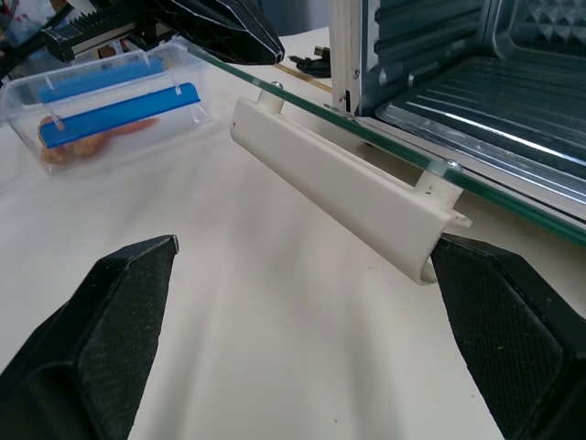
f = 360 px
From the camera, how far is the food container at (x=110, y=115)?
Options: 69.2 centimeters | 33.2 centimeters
33.2 centimeters

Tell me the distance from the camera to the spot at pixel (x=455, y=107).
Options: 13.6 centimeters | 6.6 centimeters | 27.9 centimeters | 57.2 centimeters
27.9 centimeters

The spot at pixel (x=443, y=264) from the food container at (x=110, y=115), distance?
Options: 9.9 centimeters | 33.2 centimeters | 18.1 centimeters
33.2 centimeters

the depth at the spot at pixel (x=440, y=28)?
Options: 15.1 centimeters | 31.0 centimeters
31.0 centimeters

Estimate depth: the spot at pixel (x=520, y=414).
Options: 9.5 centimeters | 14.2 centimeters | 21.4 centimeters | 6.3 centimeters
6.3 centimeters

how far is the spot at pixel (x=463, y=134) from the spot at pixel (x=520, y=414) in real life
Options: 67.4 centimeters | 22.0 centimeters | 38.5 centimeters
22.0 centimeters

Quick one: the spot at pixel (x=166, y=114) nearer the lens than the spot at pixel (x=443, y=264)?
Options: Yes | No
No

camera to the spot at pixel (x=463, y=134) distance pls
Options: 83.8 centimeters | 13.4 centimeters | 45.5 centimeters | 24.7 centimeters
24.7 centimeters

